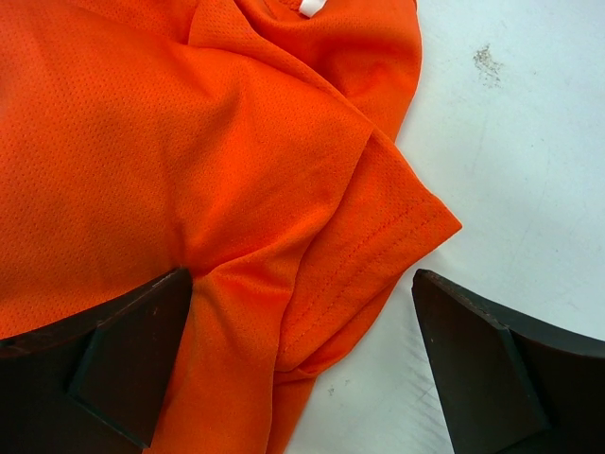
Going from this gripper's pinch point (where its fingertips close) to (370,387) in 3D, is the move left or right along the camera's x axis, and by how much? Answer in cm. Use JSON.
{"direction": "right", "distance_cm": 3.0}

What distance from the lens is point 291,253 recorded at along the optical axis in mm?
136

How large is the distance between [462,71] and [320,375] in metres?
0.164

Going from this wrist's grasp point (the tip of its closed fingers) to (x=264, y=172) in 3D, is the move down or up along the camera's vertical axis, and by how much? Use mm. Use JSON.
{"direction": "up", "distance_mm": 39}

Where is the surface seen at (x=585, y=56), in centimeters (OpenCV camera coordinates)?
(15.2, -9.0, 19.6)

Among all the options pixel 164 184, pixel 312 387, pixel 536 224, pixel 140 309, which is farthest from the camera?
pixel 536 224

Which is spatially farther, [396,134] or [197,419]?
[396,134]

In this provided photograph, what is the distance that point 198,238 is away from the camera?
13.2cm

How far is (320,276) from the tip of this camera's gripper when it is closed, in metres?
0.009

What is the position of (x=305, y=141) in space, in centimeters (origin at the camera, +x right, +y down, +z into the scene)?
(0.2, -3.0, 13.2)

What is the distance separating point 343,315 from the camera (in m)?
0.145

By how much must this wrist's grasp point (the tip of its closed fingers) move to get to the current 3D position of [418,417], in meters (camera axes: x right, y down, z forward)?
(0.051, 0.061, 0.008)

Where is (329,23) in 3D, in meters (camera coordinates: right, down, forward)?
(0.012, -0.080, 0.146)

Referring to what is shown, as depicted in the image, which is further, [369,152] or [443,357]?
[369,152]

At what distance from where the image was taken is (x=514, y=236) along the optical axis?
17.5 centimetres

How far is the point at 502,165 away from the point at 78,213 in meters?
0.183

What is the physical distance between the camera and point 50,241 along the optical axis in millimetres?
116

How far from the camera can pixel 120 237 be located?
0.125 meters

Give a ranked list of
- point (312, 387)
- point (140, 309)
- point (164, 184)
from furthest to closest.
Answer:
point (312, 387) > point (164, 184) > point (140, 309)

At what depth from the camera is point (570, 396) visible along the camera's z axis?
60mm

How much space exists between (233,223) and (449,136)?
0.383 ft

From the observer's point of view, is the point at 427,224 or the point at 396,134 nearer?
the point at 427,224

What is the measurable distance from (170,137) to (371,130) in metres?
0.073

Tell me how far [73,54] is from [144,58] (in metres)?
0.022

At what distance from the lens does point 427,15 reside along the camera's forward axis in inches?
7.59

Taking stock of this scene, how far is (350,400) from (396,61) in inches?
5.72

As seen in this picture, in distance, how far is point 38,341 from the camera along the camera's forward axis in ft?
0.252
